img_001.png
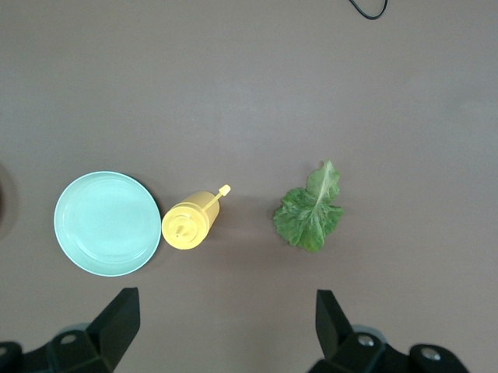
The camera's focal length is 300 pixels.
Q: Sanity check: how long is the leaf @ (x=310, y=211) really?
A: 6.4 inches
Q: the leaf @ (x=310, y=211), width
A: 4.3 inches
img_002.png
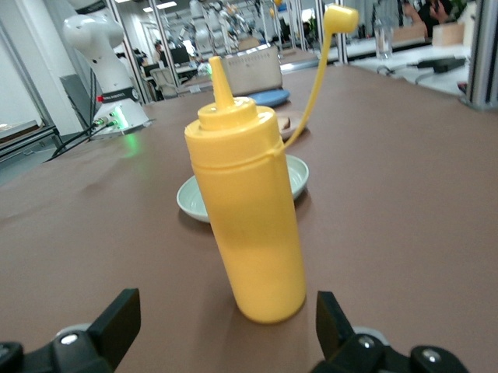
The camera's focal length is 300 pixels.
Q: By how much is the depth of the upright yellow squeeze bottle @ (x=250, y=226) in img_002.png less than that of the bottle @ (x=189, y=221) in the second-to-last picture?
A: 7.8 inches
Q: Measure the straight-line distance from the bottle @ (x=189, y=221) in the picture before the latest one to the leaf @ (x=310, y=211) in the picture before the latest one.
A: 9.8 inches
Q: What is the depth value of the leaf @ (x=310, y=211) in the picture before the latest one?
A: 22.0 inches
